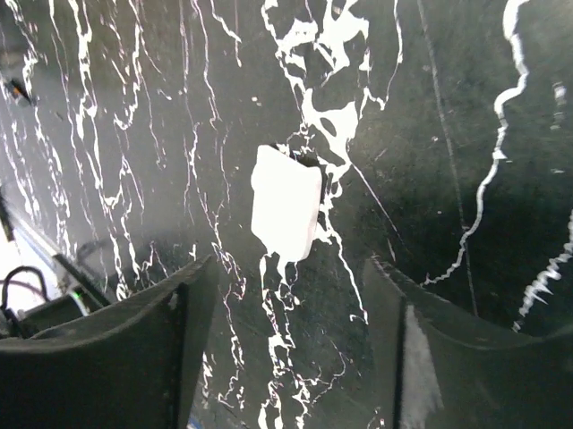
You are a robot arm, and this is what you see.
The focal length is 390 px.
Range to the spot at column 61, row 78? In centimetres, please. Approximately 32.2 centimetres
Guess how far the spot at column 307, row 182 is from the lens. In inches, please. Approximately 6.7 inches
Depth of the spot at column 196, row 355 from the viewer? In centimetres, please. Approximately 13.8 centimetres
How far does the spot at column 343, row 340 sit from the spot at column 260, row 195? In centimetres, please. Approximately 8.2 centimetres
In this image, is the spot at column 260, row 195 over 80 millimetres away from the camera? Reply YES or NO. YES
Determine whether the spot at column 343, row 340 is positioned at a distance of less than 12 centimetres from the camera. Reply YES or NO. NO
